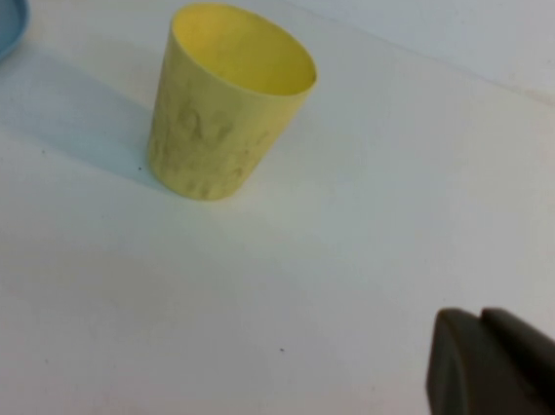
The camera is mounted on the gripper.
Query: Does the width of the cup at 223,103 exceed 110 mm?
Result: No.
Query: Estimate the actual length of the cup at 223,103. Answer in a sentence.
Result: I make the cup at 223,103 about 104 mm.
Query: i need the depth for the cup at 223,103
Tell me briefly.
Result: Looks like 272 mm.
